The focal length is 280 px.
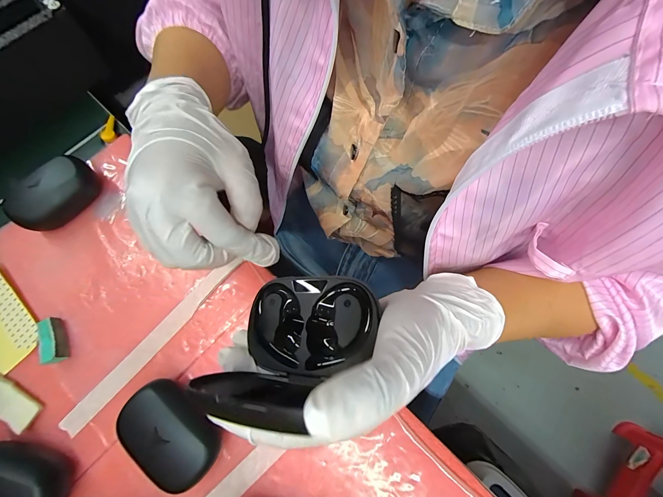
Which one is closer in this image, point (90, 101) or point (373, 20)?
point (373, 20)

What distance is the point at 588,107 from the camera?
0.093 m

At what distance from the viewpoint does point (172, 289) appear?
287mm

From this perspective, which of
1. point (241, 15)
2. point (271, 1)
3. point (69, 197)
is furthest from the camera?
point (69, 197)

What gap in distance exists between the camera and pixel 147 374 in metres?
0.267

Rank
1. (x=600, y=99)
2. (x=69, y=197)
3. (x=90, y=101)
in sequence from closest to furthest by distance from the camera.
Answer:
1. (x=600, y=99)
2. (x=69, y=197)
3. (x=90, y=101)

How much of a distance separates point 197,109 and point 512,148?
186 millimetres

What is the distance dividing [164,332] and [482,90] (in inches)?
12.49

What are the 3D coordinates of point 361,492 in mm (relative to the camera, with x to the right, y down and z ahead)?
(25, 205, 238)

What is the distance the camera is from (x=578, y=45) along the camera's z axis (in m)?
0.097

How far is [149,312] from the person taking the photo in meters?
0.280

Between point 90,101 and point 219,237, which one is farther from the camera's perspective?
point 90,101

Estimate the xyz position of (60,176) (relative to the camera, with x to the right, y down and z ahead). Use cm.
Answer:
(-28.1, -7.5, 29.4)

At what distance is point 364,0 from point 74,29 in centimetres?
40.0

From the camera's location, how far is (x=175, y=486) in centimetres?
21.4

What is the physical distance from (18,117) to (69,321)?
25.2 centimetres

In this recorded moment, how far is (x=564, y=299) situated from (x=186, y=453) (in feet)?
0.996

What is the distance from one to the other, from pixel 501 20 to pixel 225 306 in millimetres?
285

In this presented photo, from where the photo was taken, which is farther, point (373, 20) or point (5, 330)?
point (5, 330)

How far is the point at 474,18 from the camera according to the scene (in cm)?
11.7

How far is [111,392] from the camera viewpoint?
26.1 centimetres

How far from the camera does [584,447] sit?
911 mm

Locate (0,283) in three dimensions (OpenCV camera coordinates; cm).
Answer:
(-33.2, 3.5, 28.4)
